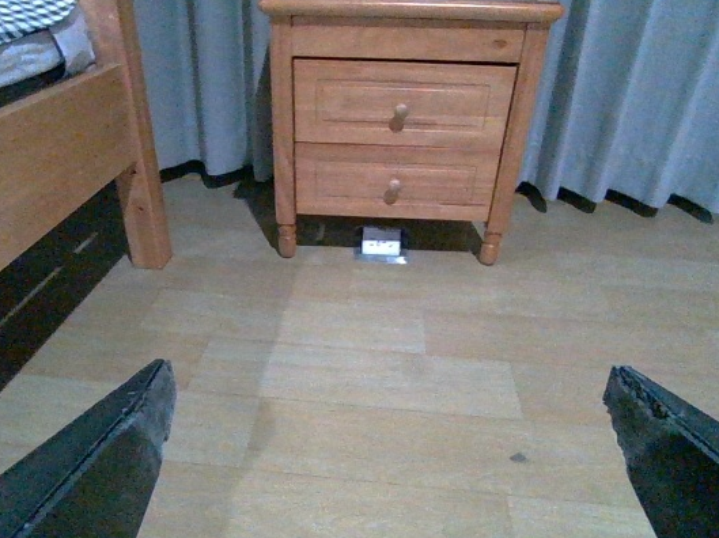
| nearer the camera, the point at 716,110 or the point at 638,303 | the point at 638,303 |
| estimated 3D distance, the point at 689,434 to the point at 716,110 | 54.9 inches |
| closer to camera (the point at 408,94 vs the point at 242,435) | the point at 242,435 |
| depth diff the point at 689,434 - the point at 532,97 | -33.3 inches |
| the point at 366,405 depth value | 31.2 inches |
